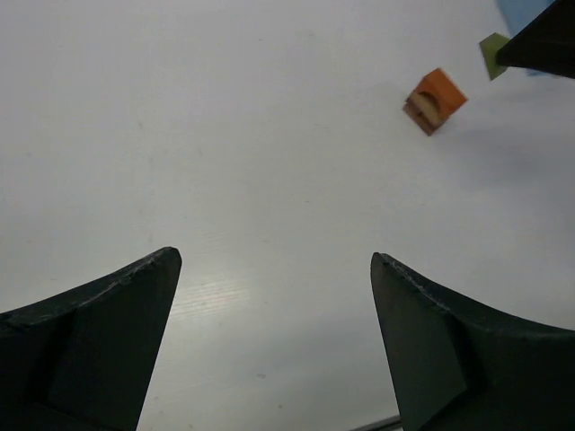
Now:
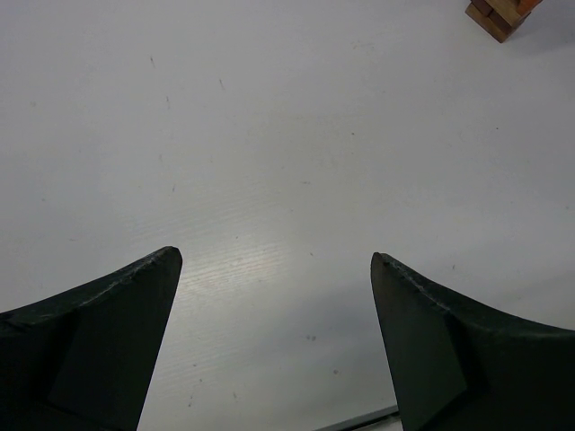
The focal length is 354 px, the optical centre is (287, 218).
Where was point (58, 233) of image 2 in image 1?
[40, 272]
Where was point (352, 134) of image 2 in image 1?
[307, 200]
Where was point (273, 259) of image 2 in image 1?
[233, 304]
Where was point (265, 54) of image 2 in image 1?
[238, 128]
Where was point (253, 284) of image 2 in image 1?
[215, 326]
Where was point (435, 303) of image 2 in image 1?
on the gripper
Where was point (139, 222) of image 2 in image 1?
[117, 266]
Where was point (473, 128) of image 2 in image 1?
[405, 202]
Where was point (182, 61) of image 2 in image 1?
[166, 128]
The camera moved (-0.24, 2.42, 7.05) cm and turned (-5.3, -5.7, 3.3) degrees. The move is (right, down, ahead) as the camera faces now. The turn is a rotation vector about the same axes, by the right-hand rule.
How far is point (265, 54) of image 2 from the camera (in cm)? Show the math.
Match in image 1: (238, 128)
Lens distortion: small
With the camera's turn undone = (238, 128) rotated by (5.3, 5.7, -3.3) degrees = (267, 95)
Shift in y = 95 - 54 = 41 px
Pixels from centre = 95 - 218 = -123 px
Depth = (focal length · move down - pixels from centre · move ahead) / shift = (354 · 2.42 - (-123) · 7.05) / 41 = (856.68 - (-867.15)) / 41 = 1723.83 / 41 = 42.0 cm
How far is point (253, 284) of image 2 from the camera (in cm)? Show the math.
Match in image 1: (215, 326)
Lens distortion: small
With the camera's turn undone = (215, 326) rotated by (5.3, 5.7, -3.3) degrees = (257, 293)
Shift in y = 293 - 284 = 9 px, too small to triangulate
Estimated depth ≈ 35.9 cm
